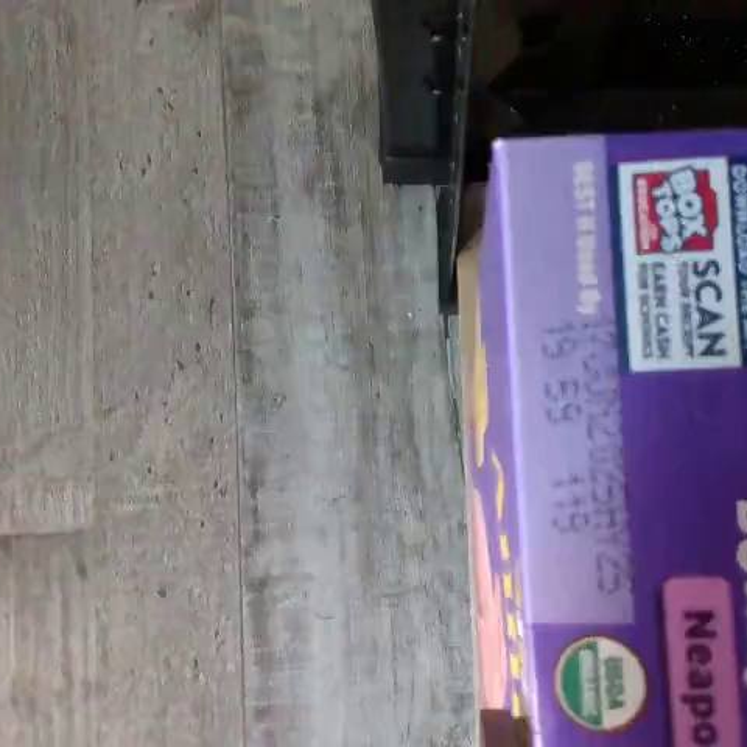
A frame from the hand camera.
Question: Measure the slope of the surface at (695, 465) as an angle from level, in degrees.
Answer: About 5°

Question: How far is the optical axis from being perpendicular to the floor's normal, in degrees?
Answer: About 83°

